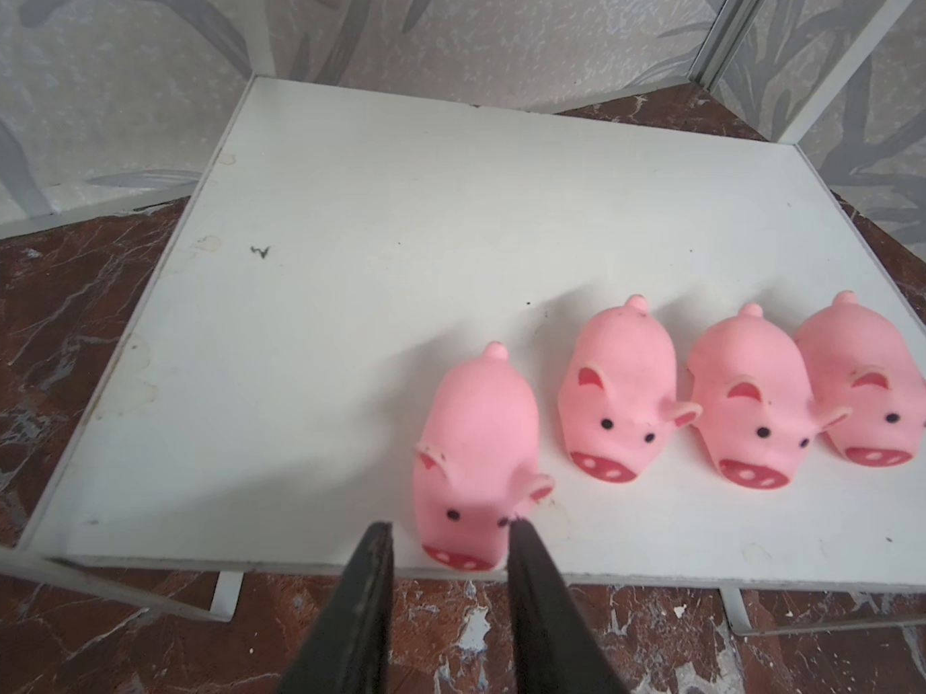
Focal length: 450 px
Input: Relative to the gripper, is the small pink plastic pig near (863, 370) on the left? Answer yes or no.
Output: No
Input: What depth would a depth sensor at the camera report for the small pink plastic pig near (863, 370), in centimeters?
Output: 13.4
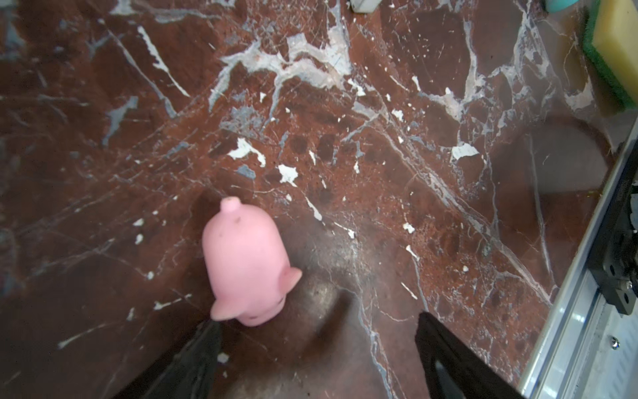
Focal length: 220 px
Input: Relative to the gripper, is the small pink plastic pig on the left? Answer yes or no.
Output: Yes
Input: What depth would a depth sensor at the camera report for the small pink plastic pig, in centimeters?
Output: 8.3
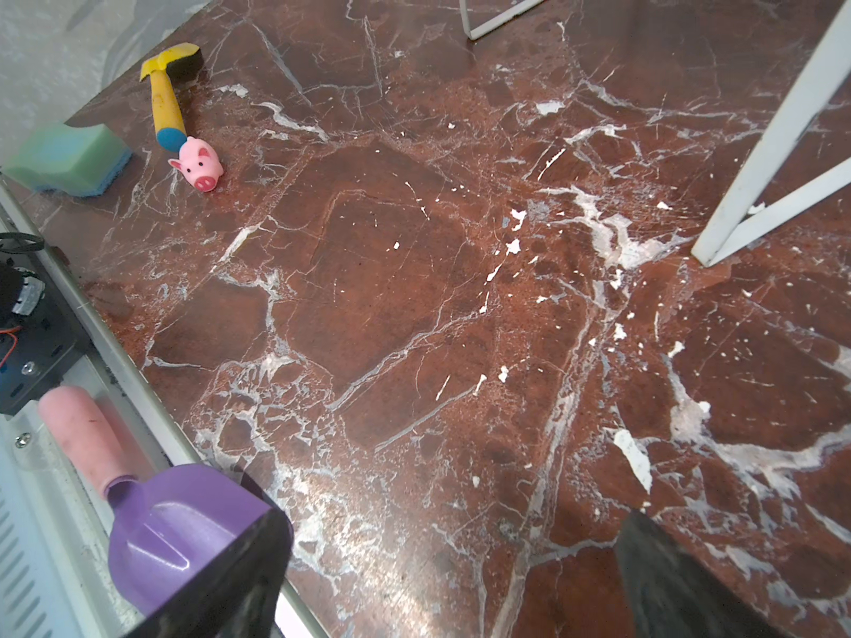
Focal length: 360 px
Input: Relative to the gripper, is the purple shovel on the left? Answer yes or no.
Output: Yes
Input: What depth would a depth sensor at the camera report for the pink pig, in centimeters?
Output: 31.5
